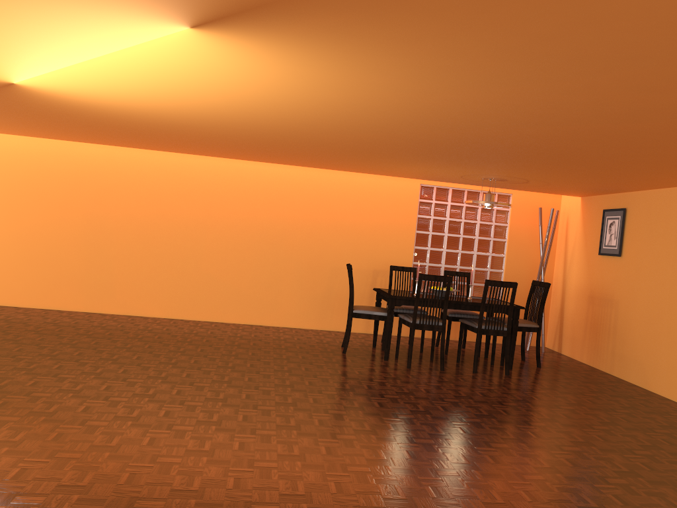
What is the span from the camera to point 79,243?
6.12m

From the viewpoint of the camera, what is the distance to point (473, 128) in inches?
129

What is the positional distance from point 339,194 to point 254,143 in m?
1.89

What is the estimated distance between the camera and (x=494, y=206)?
562 cm

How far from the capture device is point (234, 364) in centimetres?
444

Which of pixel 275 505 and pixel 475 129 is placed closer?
pixel 275 505

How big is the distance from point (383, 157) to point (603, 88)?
2527 mm

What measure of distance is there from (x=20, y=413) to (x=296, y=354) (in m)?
2.44

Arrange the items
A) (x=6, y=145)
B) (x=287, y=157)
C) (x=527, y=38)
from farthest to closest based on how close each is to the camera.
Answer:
(x=6, y=145), (x=287, y=157), (x=527, y=38)

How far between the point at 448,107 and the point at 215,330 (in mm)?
3756

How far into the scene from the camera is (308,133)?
13.0 ft

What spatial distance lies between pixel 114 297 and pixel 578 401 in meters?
4.59

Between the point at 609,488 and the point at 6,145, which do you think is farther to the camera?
the point at 6,145

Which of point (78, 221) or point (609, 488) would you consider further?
point (78, 221)

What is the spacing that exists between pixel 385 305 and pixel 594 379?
2.27m

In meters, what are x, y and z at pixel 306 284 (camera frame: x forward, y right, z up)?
(6.43, -0.35, -0.34)

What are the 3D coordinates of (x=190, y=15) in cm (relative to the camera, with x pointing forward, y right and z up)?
(192, -49, 78)

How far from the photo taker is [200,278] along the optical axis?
6288 millimetres

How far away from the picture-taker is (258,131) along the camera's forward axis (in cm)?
409

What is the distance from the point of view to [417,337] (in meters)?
6.60

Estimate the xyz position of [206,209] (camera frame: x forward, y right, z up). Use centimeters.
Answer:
(627, -141, 48)

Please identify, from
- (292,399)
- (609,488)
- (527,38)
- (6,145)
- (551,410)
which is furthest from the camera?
(6,145)

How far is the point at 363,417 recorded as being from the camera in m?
3.45
